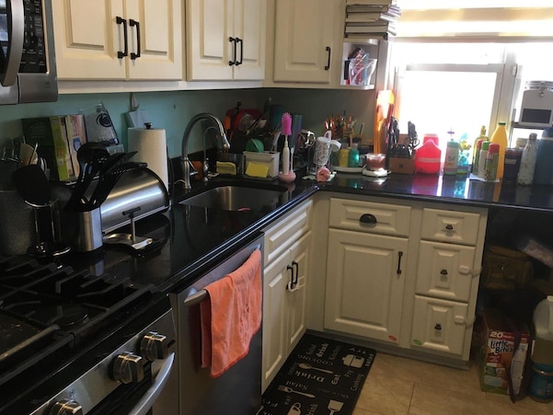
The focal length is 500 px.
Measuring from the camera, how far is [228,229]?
1.73 meters

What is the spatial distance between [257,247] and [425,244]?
3.17 ft

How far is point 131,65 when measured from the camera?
1.64 metres

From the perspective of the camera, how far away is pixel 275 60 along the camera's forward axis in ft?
8.80

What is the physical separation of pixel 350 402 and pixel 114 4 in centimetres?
183

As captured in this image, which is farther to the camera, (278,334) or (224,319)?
(278,334)

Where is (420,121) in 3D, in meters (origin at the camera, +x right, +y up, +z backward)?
(0.86, 0.51, -2.99)

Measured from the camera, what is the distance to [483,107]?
2.84 metres

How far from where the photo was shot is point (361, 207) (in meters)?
2.45

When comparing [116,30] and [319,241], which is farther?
[319,241]

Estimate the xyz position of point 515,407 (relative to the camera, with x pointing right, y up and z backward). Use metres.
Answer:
(1.08, -0.90, -2.24)

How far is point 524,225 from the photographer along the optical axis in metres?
2.68

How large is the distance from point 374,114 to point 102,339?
2331mm

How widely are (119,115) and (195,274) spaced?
3.09 feet

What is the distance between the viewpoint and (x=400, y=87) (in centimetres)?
299

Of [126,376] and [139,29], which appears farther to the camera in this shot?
[139,29]

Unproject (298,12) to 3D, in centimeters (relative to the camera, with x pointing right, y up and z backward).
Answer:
(12, 102, -263)

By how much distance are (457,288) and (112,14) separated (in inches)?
74.0

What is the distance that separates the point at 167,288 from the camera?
1290 mm

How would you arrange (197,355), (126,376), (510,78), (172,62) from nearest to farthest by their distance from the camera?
(126,376)
(197,355)
(172,62)
(510,78)

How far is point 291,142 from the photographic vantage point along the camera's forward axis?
2.84 meters

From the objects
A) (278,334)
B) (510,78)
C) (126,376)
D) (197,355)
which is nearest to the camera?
(126,376)

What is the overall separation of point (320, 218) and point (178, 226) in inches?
37.9
